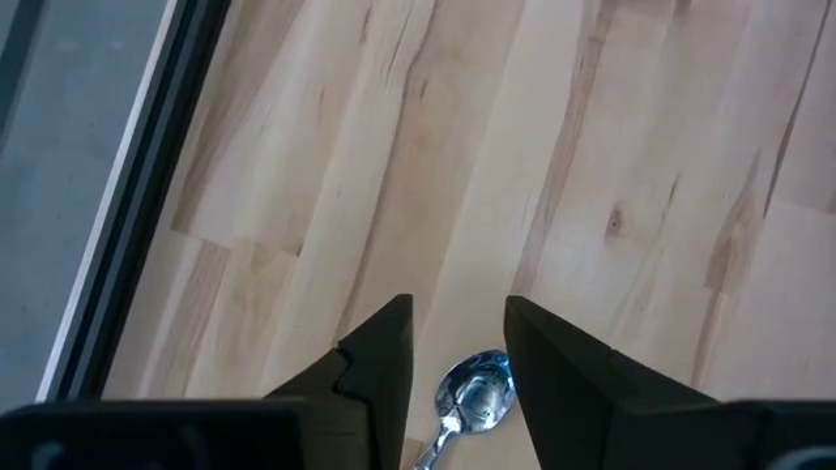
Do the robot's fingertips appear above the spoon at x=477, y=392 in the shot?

Yep.

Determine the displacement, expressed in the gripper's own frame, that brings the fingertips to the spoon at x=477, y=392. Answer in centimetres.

You'd move 2.0 cm right, 10.4 cm down and 9.4 cm forward.

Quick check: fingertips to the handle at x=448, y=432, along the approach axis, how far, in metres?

Roughly 0.105 m ahead of the tips.

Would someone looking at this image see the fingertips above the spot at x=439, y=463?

Yep.

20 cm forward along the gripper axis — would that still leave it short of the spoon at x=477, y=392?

nope

